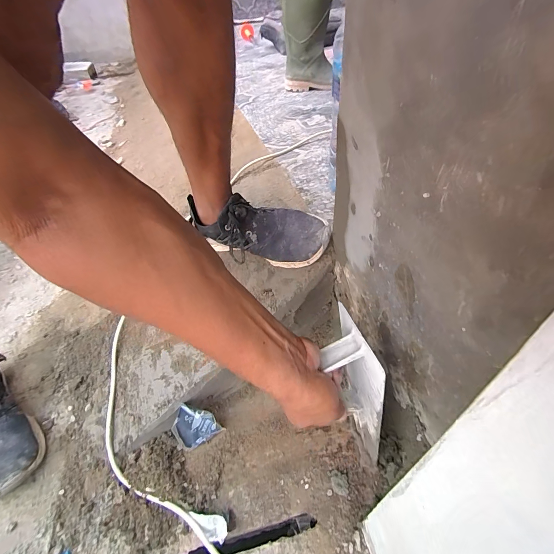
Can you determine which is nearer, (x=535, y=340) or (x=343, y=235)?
(x=535, y=340)

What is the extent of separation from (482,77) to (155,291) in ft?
0.870

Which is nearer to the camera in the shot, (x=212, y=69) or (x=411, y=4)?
(x=411, y=4)

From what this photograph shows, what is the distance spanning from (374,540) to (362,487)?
8.8cm

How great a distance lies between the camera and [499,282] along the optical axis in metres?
0.219

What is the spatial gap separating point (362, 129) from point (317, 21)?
34.93 inches

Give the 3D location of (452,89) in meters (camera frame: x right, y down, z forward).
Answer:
(0.124, -0.132, 0.222)

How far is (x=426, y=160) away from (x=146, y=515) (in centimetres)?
56.5

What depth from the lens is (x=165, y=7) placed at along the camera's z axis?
334 millimetres

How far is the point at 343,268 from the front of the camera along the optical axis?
0.505m

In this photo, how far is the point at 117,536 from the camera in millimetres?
436

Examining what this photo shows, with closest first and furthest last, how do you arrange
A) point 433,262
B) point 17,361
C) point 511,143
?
point 511,143, point 433,262, point 17,361

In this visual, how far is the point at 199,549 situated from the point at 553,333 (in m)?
0.521

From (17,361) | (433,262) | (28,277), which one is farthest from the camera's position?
(28,277)

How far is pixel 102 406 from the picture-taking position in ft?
1.768

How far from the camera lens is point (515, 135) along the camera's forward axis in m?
0.186

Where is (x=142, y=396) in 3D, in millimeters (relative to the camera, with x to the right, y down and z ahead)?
(-225, 201, 527)

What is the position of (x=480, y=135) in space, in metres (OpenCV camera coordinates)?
(0.135, -0.094, 0.209)

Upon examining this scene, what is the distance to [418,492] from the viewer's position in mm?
229

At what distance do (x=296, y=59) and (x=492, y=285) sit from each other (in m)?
1.134

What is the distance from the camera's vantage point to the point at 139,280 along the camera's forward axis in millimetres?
237

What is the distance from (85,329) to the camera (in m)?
0.658

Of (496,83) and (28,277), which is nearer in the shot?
(496,83)
